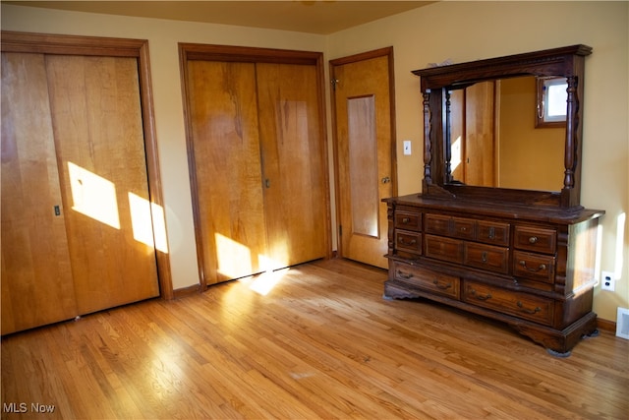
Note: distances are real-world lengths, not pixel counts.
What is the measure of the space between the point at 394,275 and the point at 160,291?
2006mm

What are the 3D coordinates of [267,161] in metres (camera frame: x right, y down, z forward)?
(-0.45, -0.46, 4.50)

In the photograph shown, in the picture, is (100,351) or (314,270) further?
(314,270)

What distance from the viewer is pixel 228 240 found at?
4.35m

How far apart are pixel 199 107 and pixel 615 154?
3137mm

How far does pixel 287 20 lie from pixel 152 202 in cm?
192

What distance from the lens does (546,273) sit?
2.78m

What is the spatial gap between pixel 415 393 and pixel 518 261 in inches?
42.2

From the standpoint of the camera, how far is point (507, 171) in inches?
127

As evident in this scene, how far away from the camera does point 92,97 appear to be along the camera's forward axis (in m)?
3.59

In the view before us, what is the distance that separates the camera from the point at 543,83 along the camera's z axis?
3.01m

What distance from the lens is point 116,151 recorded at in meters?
3.72

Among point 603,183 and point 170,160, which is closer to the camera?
point 603,183

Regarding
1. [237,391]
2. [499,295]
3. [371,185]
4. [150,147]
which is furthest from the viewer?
[371,185]

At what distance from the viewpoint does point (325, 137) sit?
4.80 meters

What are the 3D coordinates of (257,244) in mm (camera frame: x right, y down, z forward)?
(-555, 332, 4516)

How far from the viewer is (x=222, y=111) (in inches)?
165

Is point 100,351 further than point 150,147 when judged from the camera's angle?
No

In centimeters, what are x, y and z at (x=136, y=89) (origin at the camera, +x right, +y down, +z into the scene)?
(-144, -97, 377)

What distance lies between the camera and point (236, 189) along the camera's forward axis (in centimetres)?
434

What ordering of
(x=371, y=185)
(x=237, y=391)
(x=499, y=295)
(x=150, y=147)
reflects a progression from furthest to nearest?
(x=371, y=185) → (x=150, y=147) → (x=499, y=295) → (x=237, y=391)

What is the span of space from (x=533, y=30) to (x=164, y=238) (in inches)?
125

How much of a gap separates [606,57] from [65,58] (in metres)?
3.64
